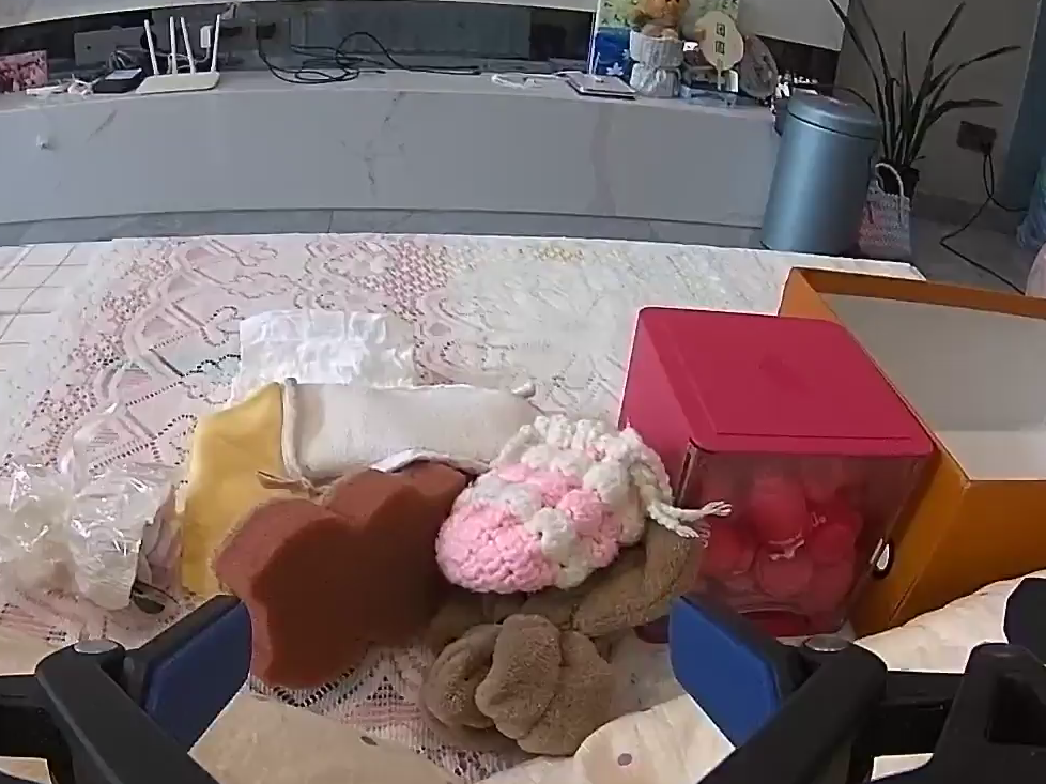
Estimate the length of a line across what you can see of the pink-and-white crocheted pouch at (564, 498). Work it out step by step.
Physical size ≈ 9.6 cm
Edges: (436, 550), (660, 460)
Apparent size = √((660 - 436)² + (550 - 460)²) = 241 px
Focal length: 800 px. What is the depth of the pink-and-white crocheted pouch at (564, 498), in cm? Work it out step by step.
Depth = focal length · physical size / apparent size = 800 · 9.6 / 241 = 31.9 cm
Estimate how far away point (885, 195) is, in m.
1.791
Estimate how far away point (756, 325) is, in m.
0.381
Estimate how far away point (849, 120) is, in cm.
158.7
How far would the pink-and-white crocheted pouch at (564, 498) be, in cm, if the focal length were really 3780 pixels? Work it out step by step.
Depth = focal length · physical size / apparent size = 3780 · 9.6 / 241 = 150.6 cm
